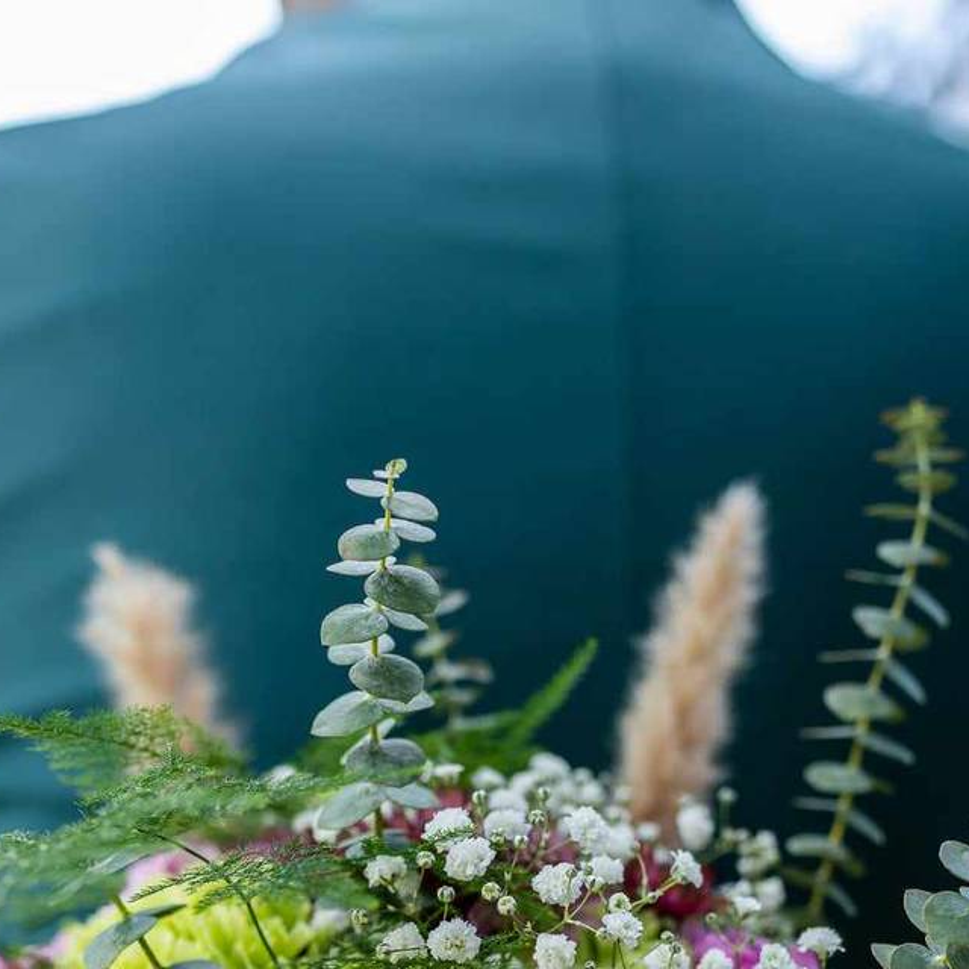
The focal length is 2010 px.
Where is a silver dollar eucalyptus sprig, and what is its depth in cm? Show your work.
Pixel: (880, 660)
Opposite edges: (816, 919), (939, 411)
Span in the image = √((939 − 816)² + (919 − 411)²) = 523 px
Real span ≈ 12.1 cm
Distance from the camera = focal length × real span ÷ span in the image = 2010 × 12.1 ÷ 523 = 46.5 cm
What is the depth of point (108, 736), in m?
0.394
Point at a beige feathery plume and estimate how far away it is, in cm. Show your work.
Pixel: (695, 660)
Opposite edges: (647, 818), (747, 482)
Span in the image = √((747 − 647)² + (818 − 482)²) = 351 px
Real span ≈ 8.3 cm
Distance from the camera = focal length × real span ÷ span in the image = 2010 × 8.3 ÷ 351 = 47.5 cm
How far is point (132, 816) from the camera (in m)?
0.363
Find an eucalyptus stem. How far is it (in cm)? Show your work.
Pixel: (874, 679)
Opposite edges: (815, 919), (928, 442)
Span in the image = √((928 − 815)² + (919 − 442)²) = 490 px
Real span ≈ 11.3 cm
Distance from the camera = focal length × real span ÷ span in the image = 2010 × 11.3 ÷ 490 = 46.4 cm
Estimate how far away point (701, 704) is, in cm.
47.8
